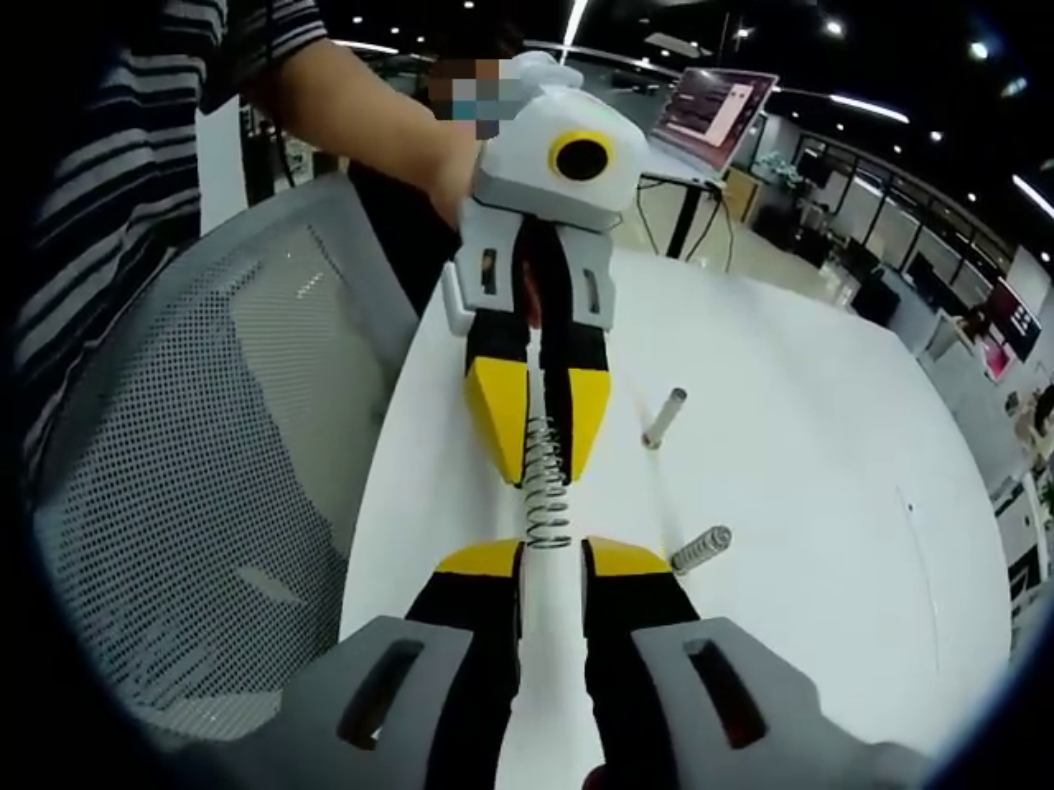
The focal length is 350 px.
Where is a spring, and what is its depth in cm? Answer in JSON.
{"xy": [544, 478], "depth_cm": 12.8}
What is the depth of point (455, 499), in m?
0.215
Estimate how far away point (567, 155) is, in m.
0.123
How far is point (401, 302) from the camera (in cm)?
32.9
